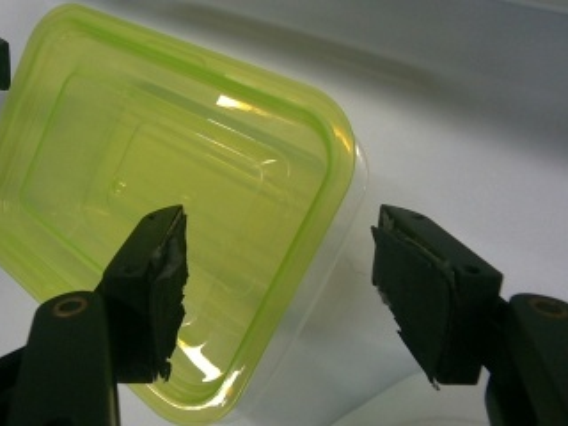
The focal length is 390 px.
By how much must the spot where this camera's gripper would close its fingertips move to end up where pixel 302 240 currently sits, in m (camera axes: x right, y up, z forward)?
(0.009, -0.004, 0.035)

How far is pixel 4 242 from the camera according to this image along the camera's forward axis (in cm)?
16.1

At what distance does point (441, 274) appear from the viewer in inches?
2.97

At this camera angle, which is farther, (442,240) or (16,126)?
(16,126)

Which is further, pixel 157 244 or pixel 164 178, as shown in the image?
pixel 164 178

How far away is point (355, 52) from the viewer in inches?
6.17

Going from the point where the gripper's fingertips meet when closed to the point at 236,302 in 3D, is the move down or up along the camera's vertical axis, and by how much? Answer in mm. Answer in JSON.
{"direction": "down", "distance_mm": 31}

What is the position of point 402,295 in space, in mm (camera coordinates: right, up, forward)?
(26, -19, 90)

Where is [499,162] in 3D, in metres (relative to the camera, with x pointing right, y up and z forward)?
(0.073, 0.017, 0.138)

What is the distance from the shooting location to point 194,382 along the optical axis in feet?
0.554

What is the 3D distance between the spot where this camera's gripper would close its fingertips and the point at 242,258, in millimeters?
53

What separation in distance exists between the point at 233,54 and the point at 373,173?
85 mm

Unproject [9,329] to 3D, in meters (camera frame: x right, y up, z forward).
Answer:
(-0.163, -0.069, 0.214)

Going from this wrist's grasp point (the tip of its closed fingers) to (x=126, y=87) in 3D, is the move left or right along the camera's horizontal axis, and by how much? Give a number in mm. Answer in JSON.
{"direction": "left", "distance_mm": 69}

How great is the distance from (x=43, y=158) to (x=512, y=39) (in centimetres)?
19.3

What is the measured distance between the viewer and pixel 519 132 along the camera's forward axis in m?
0.137

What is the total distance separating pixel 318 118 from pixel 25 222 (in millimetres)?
140

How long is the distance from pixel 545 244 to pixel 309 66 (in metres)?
0.107

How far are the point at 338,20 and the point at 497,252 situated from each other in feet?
0.352

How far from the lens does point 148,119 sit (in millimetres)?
172

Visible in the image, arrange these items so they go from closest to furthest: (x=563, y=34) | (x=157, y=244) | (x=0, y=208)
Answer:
(x=157, y=244) < (x=563, y=34) < (x=0, y=208)

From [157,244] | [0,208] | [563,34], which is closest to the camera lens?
[157,244]

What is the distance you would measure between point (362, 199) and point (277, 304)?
0.052 meters

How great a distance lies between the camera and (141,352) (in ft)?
0.206

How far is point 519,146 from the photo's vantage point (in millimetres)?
136

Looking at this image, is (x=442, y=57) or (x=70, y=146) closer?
(x=442, y=57)

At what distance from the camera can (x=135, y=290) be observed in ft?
0.211
